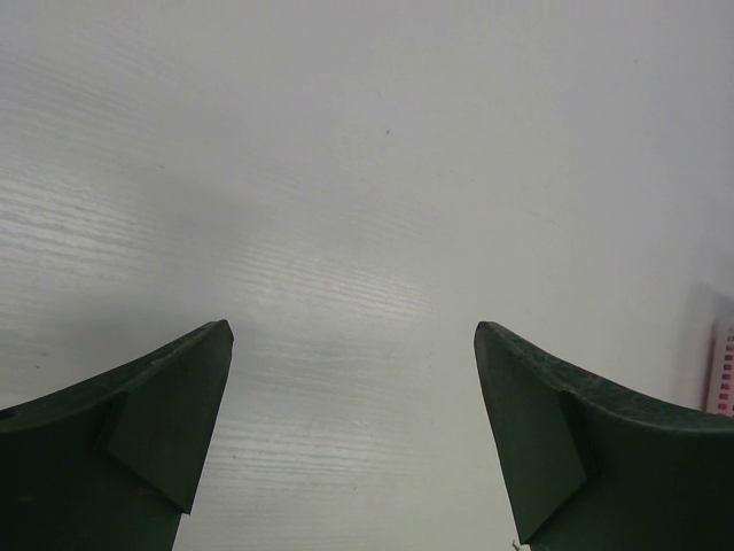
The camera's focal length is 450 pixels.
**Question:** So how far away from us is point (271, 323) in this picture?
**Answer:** In this image, the depth of point (271, 323) is roughly 22.7cm.

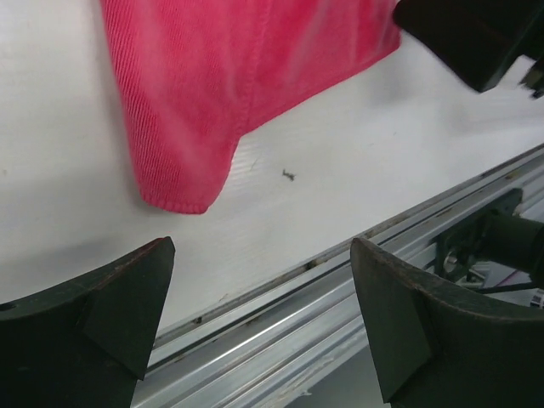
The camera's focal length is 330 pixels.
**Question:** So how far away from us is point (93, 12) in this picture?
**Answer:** In this image, the depth of point (93, 12) is roughly 14.3cm.

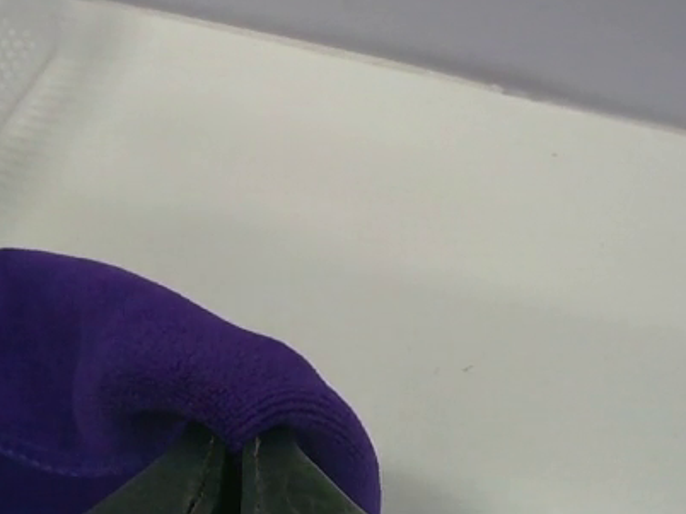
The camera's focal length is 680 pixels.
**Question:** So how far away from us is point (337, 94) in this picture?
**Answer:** In this image, the depth of point (337, 94) is roughly 50.9cm.

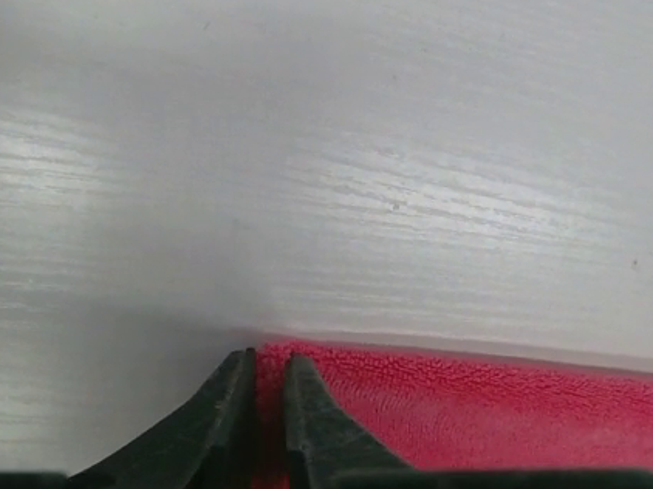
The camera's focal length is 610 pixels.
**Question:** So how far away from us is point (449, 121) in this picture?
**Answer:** In this image, the depth of point (449, 121) is roughly 15.2cm.

